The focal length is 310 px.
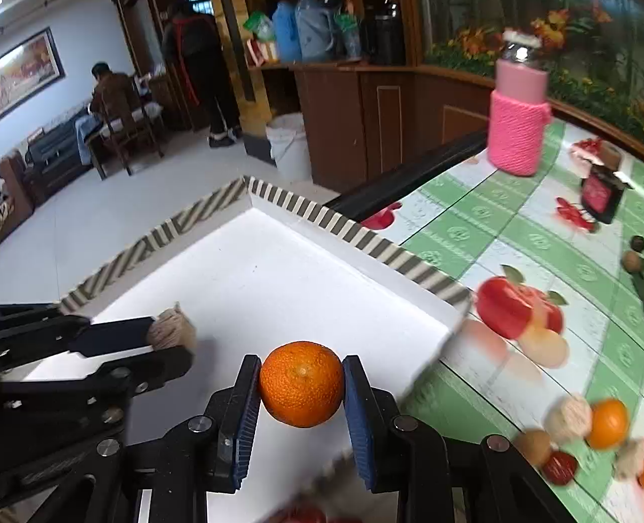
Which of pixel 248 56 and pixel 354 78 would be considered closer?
pixel 354 78

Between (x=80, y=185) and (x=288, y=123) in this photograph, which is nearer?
(x=288, y=123)

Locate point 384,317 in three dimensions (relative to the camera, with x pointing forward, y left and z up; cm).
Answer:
(20.2, -4.2, -3.7)

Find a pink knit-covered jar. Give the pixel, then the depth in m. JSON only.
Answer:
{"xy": [518, 131], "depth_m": 0.300}

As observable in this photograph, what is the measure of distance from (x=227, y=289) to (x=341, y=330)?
0.09m

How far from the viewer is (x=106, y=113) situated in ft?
7.20

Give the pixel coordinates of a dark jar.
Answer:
[602, 197]

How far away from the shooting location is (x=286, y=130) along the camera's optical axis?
1703 millimetres

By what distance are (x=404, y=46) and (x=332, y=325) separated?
134.3 cm

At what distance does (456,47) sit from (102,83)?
9.686ft

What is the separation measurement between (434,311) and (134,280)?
0.24 m

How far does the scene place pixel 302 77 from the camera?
135.7cm

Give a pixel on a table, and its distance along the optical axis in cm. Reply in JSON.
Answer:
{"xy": [519, 242], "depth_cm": 25.2}

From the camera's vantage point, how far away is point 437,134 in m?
1.23

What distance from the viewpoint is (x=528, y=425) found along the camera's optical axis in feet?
0.45

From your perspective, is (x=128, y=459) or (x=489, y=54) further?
(x=489, y=54)

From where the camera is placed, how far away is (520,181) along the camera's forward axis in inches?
13.10

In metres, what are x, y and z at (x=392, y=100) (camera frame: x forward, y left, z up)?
(1.225, -0.322, 0.717)

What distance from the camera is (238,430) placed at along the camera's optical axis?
0.07 m

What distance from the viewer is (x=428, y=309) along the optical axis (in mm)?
197
